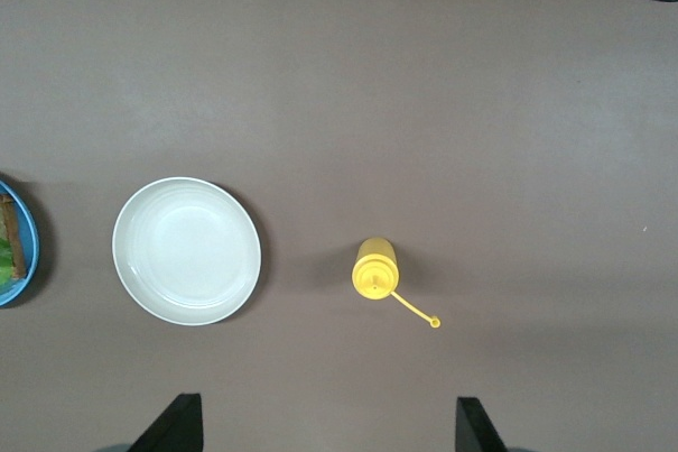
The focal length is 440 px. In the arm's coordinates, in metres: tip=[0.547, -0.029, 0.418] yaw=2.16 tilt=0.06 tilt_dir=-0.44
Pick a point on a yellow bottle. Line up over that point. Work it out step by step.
Yellow bottle: pixel (374, 275)
Spot straight below the gripper: (362, 266)
Gap right in the picture ~ 0.012 m
Gap up in the picture ~ -0.008 m
Picture right, in the arm's axes = (cos(yaw), sin(yaw)) = (cos(2.16), sin(2.16)) = (-0.556, 0.831)
Picture up, in the arm's axes = (-sin(yaw), cos(yaw)) = (-0.831, -0.556)
Move = gap right * picture right + gap up * picture up = 0.012 * (-0.556, 0.831) + (-0.008) * (-0.831, -0.556) = (0.000, 0.014) m
Target = tip + move = (0.547, -0.029) + (0.000, 0.014) = (0.547, -0.015) m
Distance to move = sqrt(0.000**2 + 0.014**2) = 0.014 m
Lined up to begin with (within 0.02 m)? 0.014 < 0.02, so yes
